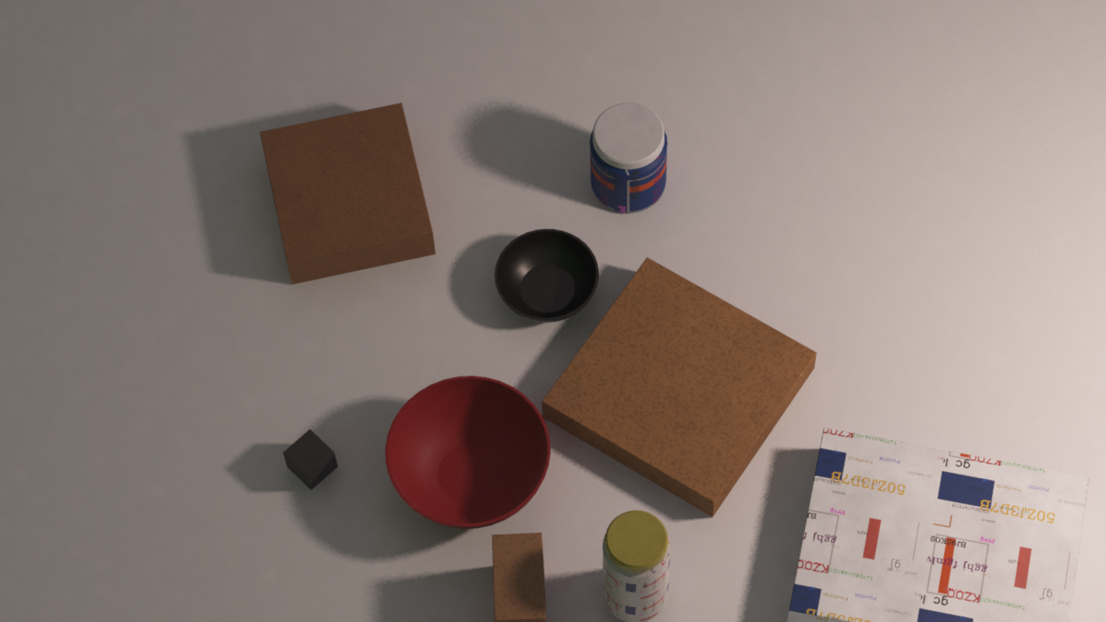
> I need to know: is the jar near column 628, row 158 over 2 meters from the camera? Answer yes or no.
yes
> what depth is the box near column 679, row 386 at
around 2.75 meters
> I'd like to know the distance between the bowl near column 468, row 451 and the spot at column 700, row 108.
around 0.49 meters
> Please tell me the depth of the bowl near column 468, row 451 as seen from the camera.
around 2.76 meters
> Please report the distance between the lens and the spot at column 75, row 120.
around 2.96 meters
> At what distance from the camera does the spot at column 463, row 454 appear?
around 2.76 meters
